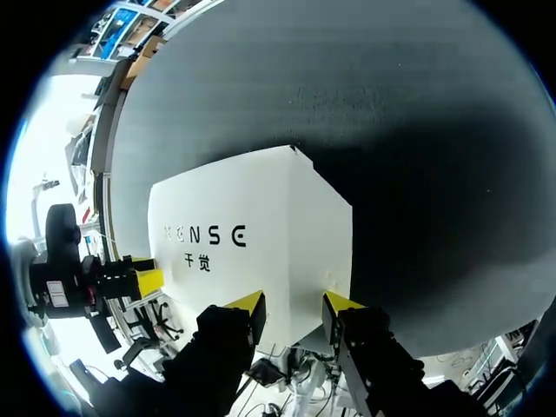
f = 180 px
Given the surface at column 258, row 300 and the surface at column 258, row 155, return the one farther from the camera.

the surface at column 258, row 155

Given the surface at column 410, row 312 and the surface at column 443, row 173, return the one farther from the camera.

the surface at column 410, row 312

How far away does the surface at column 212, row 239 sit from the point where this was shot, in millimeters?

roughly 130 mm

Say how far the surface at column 393, row 277 is from the surface at column 443, row 173. Measure in millimeters.

roughly 98 mm

